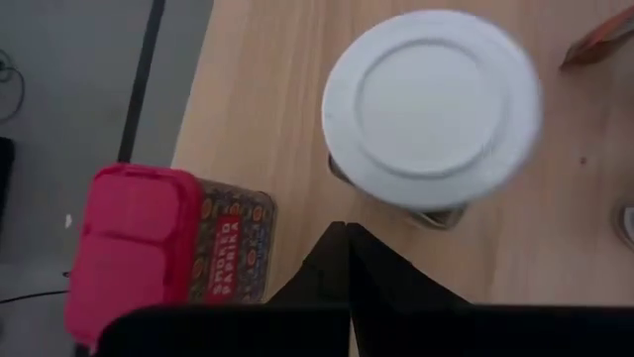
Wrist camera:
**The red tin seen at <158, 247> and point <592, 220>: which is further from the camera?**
point <592, 220>

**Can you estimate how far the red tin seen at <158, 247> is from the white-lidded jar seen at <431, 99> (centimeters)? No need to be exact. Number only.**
10

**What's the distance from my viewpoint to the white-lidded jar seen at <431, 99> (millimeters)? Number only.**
70

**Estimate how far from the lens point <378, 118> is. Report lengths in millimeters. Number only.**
73

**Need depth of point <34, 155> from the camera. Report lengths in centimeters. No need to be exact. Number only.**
152

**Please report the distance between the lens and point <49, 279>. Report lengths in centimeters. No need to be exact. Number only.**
140

